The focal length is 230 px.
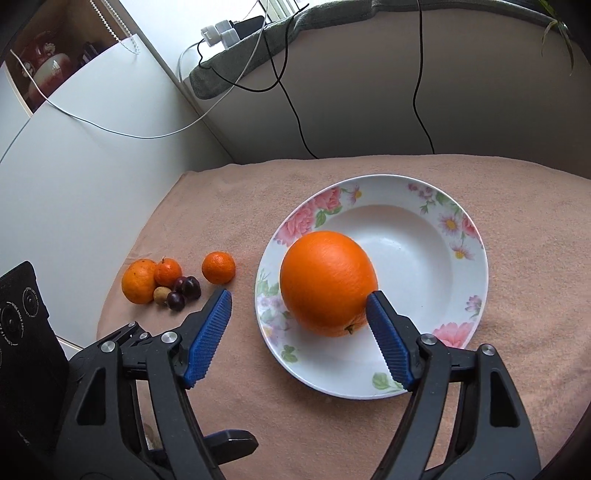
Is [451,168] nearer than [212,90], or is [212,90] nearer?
[451,168]

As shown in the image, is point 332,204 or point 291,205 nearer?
point 332,204

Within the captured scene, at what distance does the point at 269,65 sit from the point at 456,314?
42.8 centimetres

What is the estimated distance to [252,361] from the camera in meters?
0.174

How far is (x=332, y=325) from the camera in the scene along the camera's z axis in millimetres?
118

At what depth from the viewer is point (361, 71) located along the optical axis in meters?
0.273

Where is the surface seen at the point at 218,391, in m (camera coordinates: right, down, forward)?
(-0.073, 0.147, 0.165)

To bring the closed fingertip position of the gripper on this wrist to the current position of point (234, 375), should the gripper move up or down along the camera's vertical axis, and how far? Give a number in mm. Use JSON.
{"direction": "down", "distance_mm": 92}

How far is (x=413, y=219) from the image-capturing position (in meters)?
0.172

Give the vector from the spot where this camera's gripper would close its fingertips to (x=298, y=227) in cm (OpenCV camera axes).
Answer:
(0.0, -4.2, 7.8)

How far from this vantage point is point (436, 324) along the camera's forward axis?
0.397 feet

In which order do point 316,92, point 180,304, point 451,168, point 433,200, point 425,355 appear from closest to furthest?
point 425,355 → point 433,200 → point 451,168 → point 180,304 → point 316,92

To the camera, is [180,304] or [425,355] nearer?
[425,355]

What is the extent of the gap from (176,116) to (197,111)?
0.209 feet

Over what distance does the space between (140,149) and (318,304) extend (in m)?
0.487

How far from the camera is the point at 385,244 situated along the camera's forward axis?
0.183 meters

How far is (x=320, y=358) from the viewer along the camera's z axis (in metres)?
0.139

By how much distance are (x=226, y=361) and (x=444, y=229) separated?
0.221 m

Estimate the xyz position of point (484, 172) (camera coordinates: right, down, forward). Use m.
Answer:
(0.200, -0.065, 0.175)

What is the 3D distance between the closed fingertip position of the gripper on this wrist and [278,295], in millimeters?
54

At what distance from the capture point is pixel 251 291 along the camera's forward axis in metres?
0.221

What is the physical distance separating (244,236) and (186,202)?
202mm

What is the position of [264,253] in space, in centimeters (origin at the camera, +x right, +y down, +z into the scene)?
(-2.8, 1.8, 19.7)

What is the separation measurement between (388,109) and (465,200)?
0.716ft

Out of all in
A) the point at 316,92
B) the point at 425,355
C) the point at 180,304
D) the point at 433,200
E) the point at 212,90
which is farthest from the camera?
the point at 212,90

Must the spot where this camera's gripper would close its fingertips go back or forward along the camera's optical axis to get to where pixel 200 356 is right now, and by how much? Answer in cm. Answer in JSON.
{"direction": "back", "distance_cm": 6.0}

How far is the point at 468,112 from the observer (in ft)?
0.794
